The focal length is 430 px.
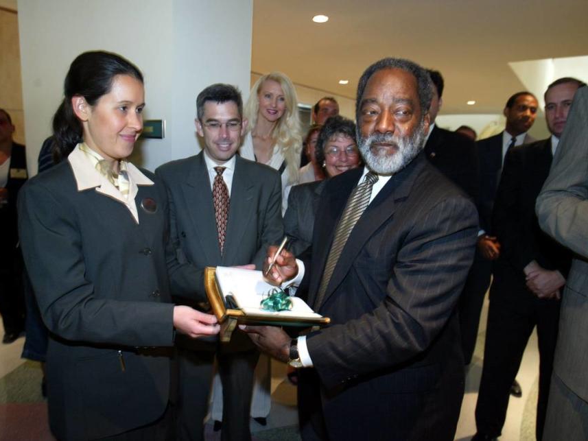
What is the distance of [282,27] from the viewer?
19.2ft

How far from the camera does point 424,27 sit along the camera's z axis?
19.0 feet

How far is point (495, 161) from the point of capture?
390 cm

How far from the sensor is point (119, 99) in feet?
4.70

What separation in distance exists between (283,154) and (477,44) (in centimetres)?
514

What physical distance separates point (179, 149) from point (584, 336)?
7.91 feet

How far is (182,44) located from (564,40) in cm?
602

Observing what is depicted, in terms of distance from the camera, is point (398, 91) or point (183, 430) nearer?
point (398, 91)

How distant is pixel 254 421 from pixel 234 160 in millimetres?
1710

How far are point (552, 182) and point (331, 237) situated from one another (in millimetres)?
774

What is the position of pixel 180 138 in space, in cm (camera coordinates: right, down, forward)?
(-76, -55, 286)

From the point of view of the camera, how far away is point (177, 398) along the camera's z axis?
225 centimetres

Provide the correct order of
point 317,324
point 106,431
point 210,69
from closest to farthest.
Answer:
point 317,324 → point 106,431 → point 210,69

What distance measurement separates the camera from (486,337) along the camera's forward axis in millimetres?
2587

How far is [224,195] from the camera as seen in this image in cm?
228

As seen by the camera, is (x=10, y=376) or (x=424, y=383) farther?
(x=10, y=376)

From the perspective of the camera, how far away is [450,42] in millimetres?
6498

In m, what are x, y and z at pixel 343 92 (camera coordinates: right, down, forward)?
(1.37, -3.53, 11.87)

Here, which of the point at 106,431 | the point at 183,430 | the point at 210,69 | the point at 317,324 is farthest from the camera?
the point at 210,69

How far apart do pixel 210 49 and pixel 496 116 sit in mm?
15762

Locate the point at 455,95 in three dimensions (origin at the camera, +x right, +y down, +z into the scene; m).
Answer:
(4.46, -3.44, 11.82)

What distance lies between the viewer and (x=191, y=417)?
2230mm

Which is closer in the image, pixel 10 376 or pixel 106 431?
pixel 106 431
